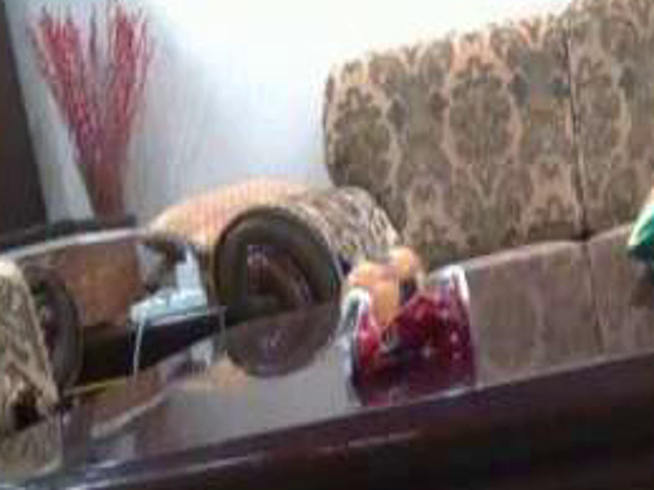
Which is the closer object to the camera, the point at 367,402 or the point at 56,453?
the point at 367,402

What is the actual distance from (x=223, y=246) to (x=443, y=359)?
4.279 feet

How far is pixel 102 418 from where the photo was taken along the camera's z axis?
35.51 inches

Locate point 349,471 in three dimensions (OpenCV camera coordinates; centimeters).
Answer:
(1.8, 12.6, 60.8)

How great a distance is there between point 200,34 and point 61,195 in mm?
676

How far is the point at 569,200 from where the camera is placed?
2195 millimetres

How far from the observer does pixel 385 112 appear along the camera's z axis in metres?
2.403

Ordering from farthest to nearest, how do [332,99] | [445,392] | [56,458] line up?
[332,99] > [56,458] > [445,392]

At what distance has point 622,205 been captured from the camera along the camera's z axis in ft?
6.996

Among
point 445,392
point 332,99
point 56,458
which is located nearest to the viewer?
point 445,392

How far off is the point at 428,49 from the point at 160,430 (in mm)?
1789

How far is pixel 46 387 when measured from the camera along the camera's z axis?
5.096ft

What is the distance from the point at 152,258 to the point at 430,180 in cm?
82.1

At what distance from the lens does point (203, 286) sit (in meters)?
2.122

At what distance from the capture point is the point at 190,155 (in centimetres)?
291.4

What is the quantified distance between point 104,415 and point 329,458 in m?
0.373

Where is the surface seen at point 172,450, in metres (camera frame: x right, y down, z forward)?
(-0.118, 0.122, 0.658)

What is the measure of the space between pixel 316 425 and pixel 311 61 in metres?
2.224

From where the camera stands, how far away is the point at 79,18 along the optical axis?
9.881ft

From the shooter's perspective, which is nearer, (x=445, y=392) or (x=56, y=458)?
(x=445, y=392)

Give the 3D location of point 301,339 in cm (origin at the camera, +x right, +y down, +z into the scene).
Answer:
(-2.8, 8.9, 103.7)

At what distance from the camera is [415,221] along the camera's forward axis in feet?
7.632
